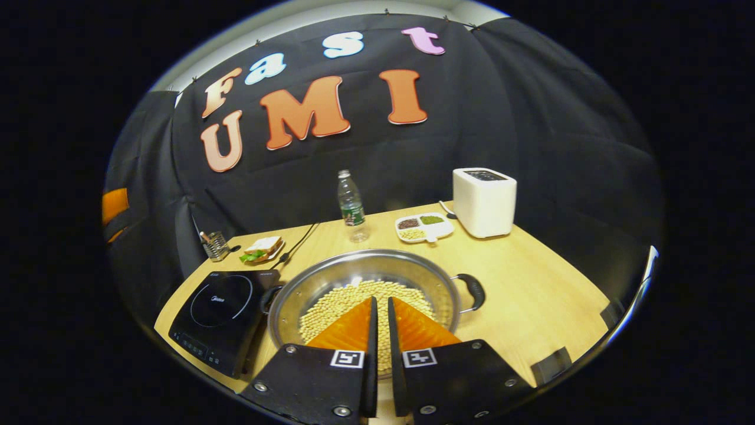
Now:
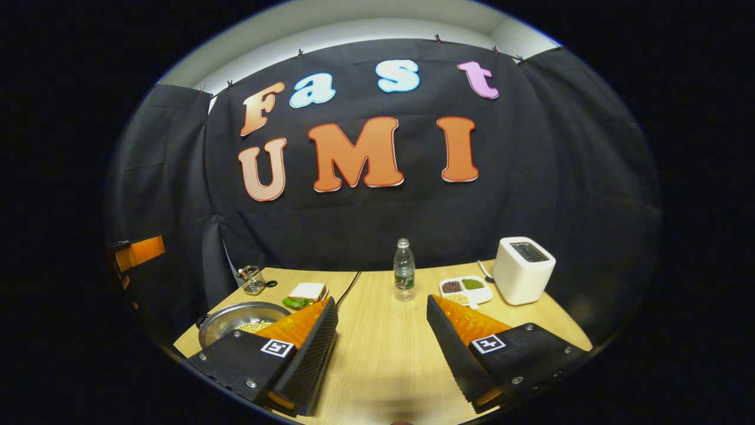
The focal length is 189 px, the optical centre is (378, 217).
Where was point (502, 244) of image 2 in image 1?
[455, 172]
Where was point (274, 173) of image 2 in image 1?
[232, 142]
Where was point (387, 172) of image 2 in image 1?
[334, 121]
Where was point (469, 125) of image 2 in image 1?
[412, 75]
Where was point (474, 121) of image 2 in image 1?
[418, 72]
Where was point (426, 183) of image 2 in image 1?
[373, 128]
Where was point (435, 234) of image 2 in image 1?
[390, 178]
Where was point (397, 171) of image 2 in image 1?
[343, 119]
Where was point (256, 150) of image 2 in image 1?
[215, 126]
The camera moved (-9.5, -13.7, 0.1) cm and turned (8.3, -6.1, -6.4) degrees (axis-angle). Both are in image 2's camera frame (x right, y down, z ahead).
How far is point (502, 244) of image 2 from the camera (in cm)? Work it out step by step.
Same point in image 1: (455, 172)
Lens distortion: too large to triangulate
Estimated depth ≈ 49.4 cm
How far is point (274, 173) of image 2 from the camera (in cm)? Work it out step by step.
Same point in image 1: (232, 142)
Lens distortion: too large to triangulate
Estimated depth ≈ 71.2 cm
